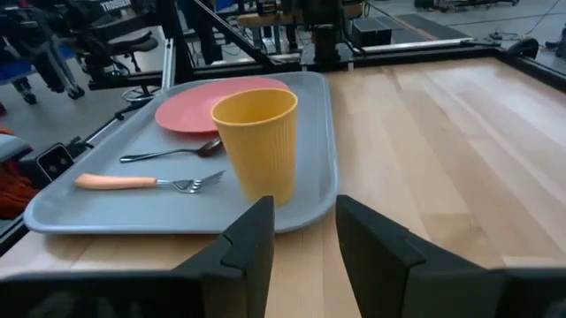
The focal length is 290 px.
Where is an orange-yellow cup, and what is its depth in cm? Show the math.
Pixel: (254, 107)
Opposite edges: (225, 147), (295, 147)
Span in the image = 295 − 225 = 70 px
True span ≈ 6.5 cm
Depth = focal length × true span / span in the image = 290 × 6.5 / 70 = 26.9 cm
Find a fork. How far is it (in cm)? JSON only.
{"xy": [89, 181], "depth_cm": 35.6}
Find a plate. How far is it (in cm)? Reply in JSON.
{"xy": [183, 113], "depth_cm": 51.4}
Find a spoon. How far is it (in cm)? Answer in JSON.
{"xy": [210, 147], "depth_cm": 39.6}
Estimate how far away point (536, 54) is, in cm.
60.7
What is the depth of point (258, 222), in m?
0.080
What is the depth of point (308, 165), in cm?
35.0
